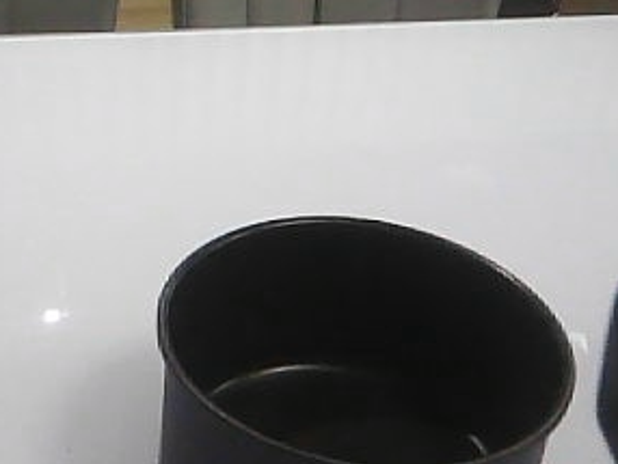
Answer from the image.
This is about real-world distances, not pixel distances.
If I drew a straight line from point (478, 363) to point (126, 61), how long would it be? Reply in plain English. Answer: A string stretched from point (478, 363) to point (126, 61) would measure 485 mm.
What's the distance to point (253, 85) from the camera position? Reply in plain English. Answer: In camera coordinates, point (253, 85) has a depth of 863 mm.
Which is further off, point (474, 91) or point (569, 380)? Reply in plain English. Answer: Comparing point (569, 380) and point (474, 91), the more distant object is point (474, 91).
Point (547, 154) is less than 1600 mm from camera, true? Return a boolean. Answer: true
